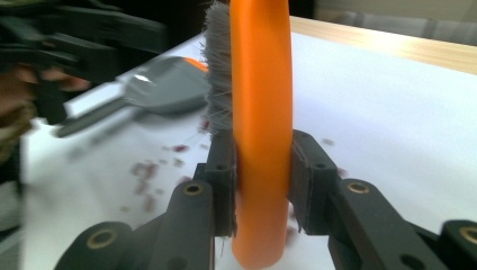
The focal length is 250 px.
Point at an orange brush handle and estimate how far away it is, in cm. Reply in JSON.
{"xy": [259, 16], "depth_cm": 7.8}
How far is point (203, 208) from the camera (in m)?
0.061
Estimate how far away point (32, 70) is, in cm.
17.1
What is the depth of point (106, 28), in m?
0.197
